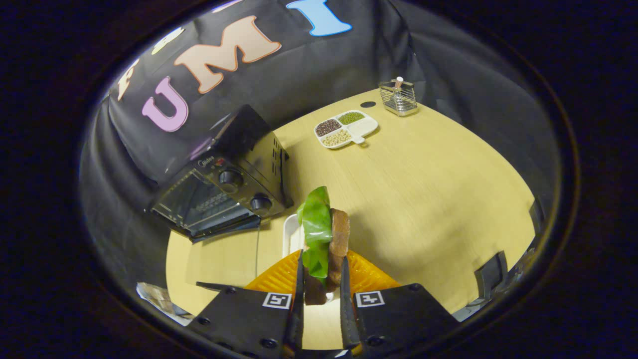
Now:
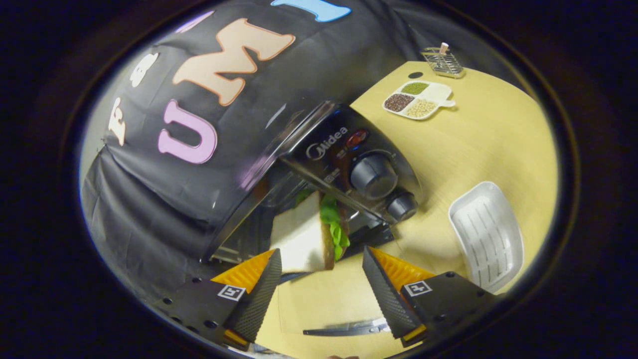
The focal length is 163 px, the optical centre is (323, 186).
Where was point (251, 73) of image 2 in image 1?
[231, 71]
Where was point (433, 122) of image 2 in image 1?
[338, 153]
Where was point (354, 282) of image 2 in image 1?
[231, 254]
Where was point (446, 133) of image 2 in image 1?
[338, 165]
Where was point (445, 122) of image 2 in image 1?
[346, 156]
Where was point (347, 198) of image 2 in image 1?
[220, 192]
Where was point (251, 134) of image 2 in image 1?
[214, 121]
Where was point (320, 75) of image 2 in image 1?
[285, 85]
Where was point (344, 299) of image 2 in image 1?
[224, 265]
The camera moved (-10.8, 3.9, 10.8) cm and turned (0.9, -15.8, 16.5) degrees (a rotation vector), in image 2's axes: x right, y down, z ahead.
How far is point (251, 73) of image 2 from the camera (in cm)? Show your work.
Same point in image 1: (231, 71)
Lens distortion: too large to triangulate
Depth by eye ≈ 37.5 cm
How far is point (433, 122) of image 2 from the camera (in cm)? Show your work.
Same point in image 1: (338, 153)
Lens distortion: too large to triangulate
Depth by eye ≈ 23.7 cm
